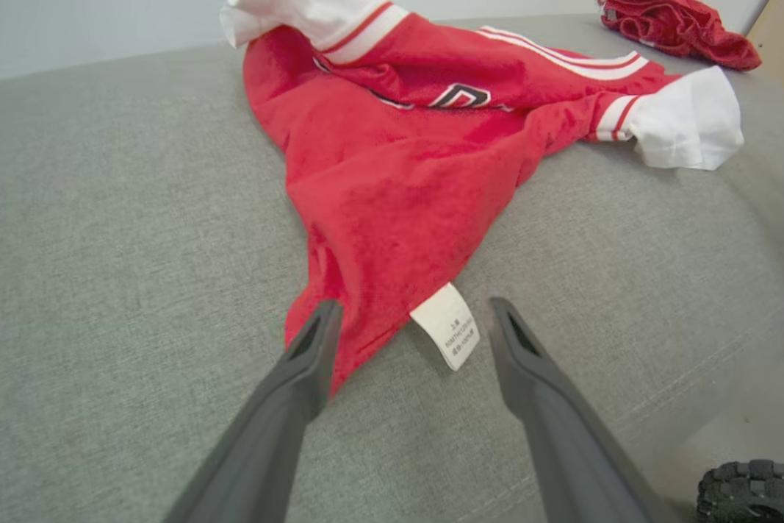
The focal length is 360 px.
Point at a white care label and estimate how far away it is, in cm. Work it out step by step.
Pixel: (447, 325)
Endpoints: (429, 297), (471, 352)
Size in pixels = √((471 − 429)² + (352 − 297)²) = 69 px
Real size ≈ 3.1 cm
Depth = focal length × real size / size in pixels = 360 × 3.1 / 69 = 16.2 cm
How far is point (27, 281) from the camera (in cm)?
15.4
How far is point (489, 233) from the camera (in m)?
0.199
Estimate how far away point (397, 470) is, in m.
0.141
